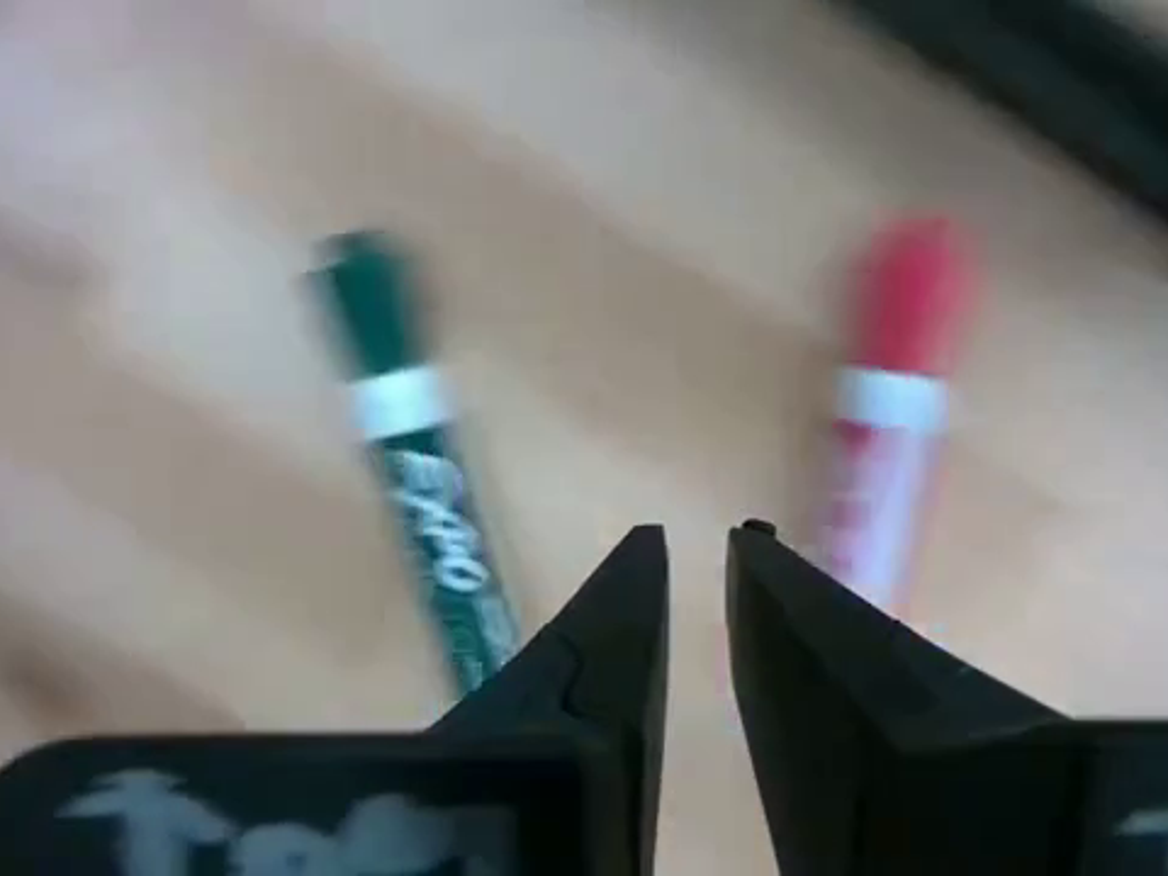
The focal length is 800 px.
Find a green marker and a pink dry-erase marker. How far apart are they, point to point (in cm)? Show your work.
Green marker: at (371, 295), depth: about 17.4 cm
Pink dry-erase marker: at (911, 276), depth: about 16.1 cm
Difference across the image: about 11.4 cm
Depth difference = 17.4 - 16.1 = 1.3 cm
Distance = sqrt(difference across the image^2 + depth difference^2) = sqrt(11.4^2 + 1.3^2) = 11.5 cm
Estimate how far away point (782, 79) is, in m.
0.154
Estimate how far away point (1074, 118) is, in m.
0.138
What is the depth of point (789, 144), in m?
0.157
